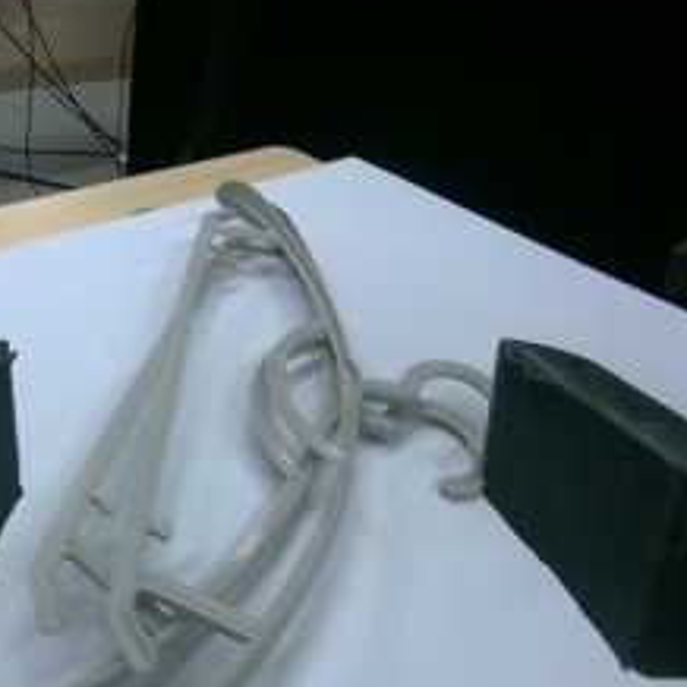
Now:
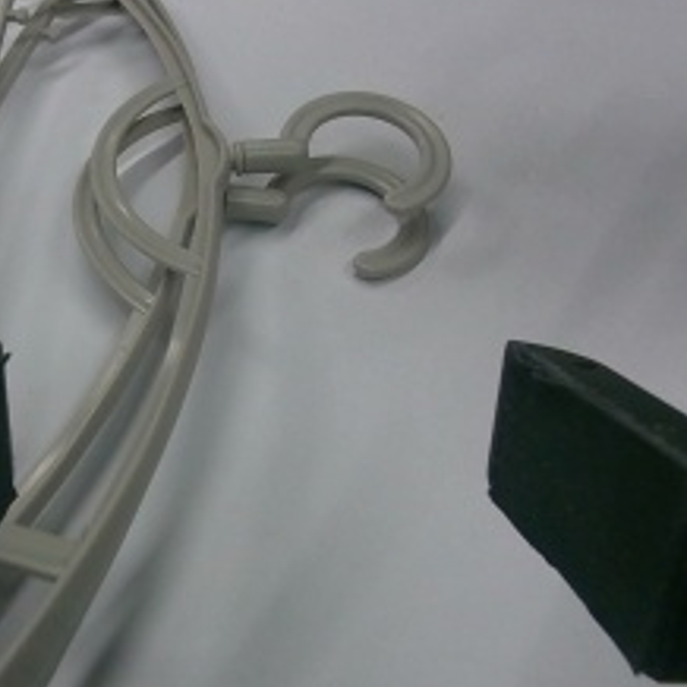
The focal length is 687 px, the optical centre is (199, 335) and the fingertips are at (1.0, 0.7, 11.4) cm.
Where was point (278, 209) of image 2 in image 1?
[390, 431]
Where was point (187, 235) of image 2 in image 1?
[330, 433]
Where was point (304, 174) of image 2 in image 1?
[409, 410]
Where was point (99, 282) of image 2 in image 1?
[260, 452]
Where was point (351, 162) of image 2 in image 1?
[445, 410]
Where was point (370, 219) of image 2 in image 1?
[453, 453]
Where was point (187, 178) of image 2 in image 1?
[329, 393]
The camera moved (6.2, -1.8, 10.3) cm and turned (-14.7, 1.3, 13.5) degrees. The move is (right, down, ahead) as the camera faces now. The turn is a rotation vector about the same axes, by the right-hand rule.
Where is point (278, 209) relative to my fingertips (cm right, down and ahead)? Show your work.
In image 1: (390, 431)
Lens distortion: small
With the camera's turn undone = (390, 431) rotated by (14.7, -1.3, -13.5) degrees = (371, 210)
Parallax in x = 371 - 278 = 93 px
Pixels from centre = 371 - 199 = 172 px
Depth = (focal length * move right - pixels from centre * move ahead) / parallax = (687 * 6.2 - 172 * 10.3) / 93 = (4259.4 - 1771.6) / 93 = 2487.8 / 93 = 26.8 cm
Right of the camera = (x - centre x) * depth / focal length = (278 - 199) * 26.8 / 687 = 3.1 cm
Down from the camera = (y - centre y) * depth / focal length = (209 - 335) * 26.8 / 687 = -4.9 cm
From the fingertips = (right, down, depth) - fingertips = (3.1, -4.9, 26.8) - (1.0, 0.7, 11.4) = (2.1, -5.6, 15.4) cm
Between the fingers? no
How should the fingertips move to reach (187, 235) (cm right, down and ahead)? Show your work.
In image 1: (330, 433)
Lens distortion: small
With the camera's turn undone = (330, 433) rotated by (14.7, -1.3, -13.5) degrees = (313, 226)
Parallax in x = 313 - 187 = 126 px
Pixels from centre = 313 - 199 = 114 px
Depth = (focal length * move right - pixels from centre * move ahead) / parallax = (687 * 6.2 - 114 * 10.3) / 126 = (4259.4 - 1174.2) / 126 = 3085.2 / 126 = 24.5 cm
Right of the camera = (x - centre x) * depth / focal length = (187 - 199) * 24.5 / 687 = -0.4 cm
Down from the camera = (y - centre y) * depth / focal length = (235 - 335) * 24.5 / 687 = -3.6 cm
From the fingertips = (right, down, depth) - fingertips = (-0.4, -3.6, 24.5) - (1.0, 0.7, 11.4) = (-1.4, -4.3, 13.1) cm
Between the fingers? no
